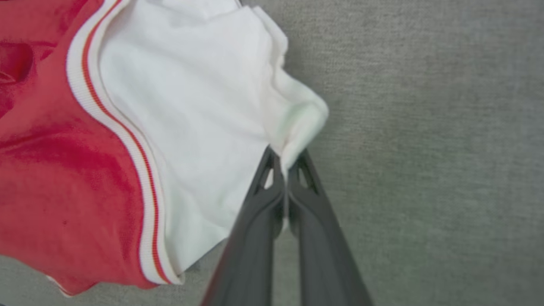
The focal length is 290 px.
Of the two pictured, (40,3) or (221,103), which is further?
(40,3)

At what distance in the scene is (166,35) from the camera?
0.440 ft

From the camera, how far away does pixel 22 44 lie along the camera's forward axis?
0.156 metres

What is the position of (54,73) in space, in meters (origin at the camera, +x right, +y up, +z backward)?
(-0.105, 0.038, -0.139)

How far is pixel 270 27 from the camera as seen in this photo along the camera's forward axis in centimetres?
11.6

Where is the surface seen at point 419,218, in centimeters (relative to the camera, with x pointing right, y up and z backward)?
(6.3, -2.8, -12.3)

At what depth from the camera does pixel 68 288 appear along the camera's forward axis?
169 millimetres

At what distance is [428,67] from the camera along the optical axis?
0.388ft

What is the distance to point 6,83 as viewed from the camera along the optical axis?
0.169 metres

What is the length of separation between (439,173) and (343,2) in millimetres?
85

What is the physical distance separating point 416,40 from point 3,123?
215 mm

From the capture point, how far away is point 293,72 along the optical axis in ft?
0.433

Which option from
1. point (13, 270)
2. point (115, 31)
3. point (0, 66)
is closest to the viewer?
point (115, 31)

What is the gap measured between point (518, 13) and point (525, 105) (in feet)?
0.125

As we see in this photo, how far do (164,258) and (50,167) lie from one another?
80 mm

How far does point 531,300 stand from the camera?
113 millimetres

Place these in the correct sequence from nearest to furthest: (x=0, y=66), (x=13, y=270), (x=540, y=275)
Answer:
(x=540, y=275) → (x=0, y=66) → (x=13, y=270)

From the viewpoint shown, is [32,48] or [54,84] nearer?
[54,84]

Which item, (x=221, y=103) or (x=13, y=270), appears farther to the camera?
(x=13, y=270)

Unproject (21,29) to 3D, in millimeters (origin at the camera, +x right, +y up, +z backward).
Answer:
(-131, 64, -147)

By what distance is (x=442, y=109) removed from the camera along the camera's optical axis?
0.387 feet

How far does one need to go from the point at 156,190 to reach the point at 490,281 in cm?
15.1

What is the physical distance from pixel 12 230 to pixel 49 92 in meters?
0.087
